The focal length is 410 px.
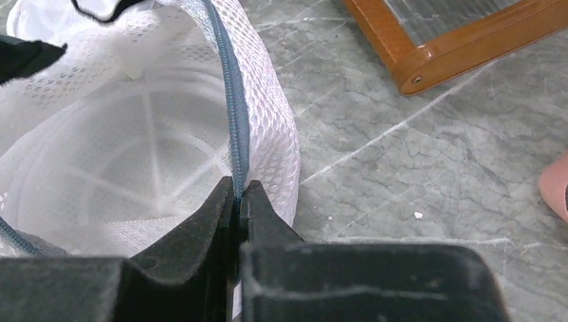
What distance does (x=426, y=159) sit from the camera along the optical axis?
244 mm

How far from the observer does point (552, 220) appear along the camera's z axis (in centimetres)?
22.9

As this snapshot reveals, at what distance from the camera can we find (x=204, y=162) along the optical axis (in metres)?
0.242

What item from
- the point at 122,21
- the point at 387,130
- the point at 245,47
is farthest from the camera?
the point at 387,130

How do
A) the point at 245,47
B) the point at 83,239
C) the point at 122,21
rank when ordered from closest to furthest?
the point at 245,47, the point at 122,21, the point at 83,239

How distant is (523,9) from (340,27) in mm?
106

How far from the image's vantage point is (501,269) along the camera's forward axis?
0.728ft

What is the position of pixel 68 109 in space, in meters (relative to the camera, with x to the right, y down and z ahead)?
(-0.121, -0.029, 0.222)

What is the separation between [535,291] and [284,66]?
0.615 ft

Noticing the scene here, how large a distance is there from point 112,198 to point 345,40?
0.179m

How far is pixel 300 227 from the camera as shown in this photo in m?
0.236

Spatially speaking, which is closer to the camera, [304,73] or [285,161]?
[285,161]

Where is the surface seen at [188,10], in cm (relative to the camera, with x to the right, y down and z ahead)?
(-4.3, -6.7, 17.8)

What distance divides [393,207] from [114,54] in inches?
6.75

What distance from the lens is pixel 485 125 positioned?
24.8cm

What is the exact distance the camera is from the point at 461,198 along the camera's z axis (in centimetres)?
23.5

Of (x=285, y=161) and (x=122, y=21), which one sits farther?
(x=122, y=21)

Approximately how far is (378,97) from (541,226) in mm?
112

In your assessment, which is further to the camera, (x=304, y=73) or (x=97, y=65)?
(x=304, y=73)

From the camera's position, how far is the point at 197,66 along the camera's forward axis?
0.756 ft

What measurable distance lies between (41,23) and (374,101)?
0.788ft

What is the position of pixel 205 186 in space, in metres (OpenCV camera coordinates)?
(-0.046, 0.015, 0.239)

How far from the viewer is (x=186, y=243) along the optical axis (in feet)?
0.281
